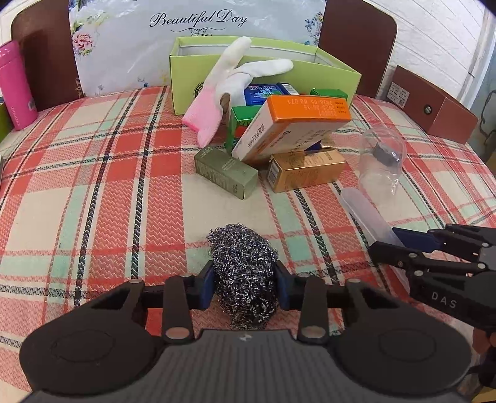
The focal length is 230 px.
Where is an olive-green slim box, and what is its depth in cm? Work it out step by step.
Location: (226, 170)
Endpoints: (197, 153), (255, 188)
Span in pixels = √((255 − 197)² + (188 − 153)²) = 68 px
Real span ≈ 6.5 cm
Depth = focal length × real span / span in pixels = 230 × 6.5 / 68 = 22.0 cm
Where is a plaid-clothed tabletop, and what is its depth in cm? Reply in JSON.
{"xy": [102, 198], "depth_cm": 19.4}
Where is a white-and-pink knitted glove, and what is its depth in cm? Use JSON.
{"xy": [222, 86], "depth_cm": 20.6}
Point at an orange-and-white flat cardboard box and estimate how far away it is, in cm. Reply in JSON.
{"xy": [291, 123], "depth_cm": 14.1}
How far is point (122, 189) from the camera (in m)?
0.204
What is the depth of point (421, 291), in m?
0.112
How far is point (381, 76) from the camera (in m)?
0.435
